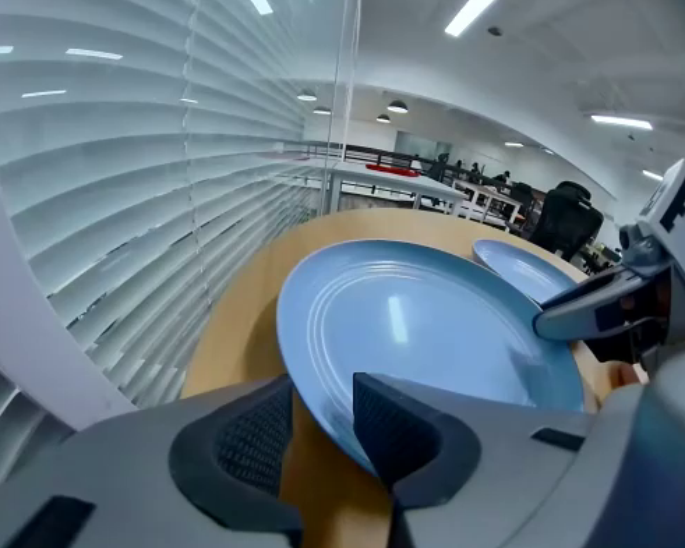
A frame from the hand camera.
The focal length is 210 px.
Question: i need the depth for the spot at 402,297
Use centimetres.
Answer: 19.4 cm

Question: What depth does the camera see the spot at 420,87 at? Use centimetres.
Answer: 329.7 cm

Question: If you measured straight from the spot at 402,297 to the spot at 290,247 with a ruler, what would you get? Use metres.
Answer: 0.238 m

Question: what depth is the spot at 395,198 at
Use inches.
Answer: 181.9 in

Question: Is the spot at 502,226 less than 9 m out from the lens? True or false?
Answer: true

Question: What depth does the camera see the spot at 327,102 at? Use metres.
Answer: 0.746 m

